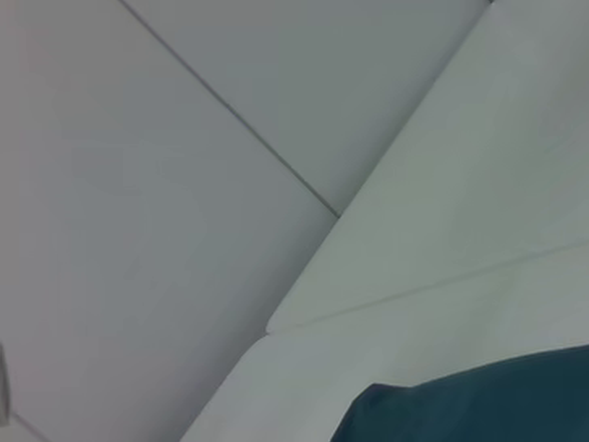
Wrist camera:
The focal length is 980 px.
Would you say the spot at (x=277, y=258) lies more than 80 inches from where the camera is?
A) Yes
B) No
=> B
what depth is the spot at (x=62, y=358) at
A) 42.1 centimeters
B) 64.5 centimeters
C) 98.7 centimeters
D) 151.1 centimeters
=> C
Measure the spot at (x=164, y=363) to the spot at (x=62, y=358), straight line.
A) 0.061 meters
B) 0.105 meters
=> B
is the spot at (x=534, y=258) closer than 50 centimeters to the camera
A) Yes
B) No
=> B
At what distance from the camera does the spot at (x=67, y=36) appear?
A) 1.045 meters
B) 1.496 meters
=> A
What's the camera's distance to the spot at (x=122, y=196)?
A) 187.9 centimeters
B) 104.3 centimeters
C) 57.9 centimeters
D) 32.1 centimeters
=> B
